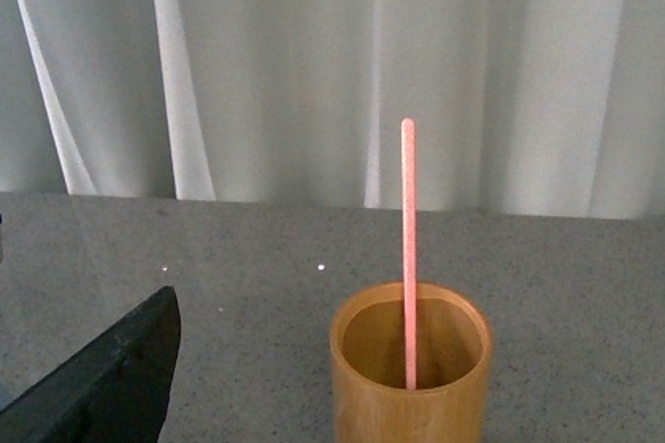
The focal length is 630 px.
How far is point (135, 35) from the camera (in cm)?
61.0
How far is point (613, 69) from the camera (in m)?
0.545
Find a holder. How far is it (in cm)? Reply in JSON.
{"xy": [411, 434], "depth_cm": 29.6}
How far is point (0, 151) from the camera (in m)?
0.679
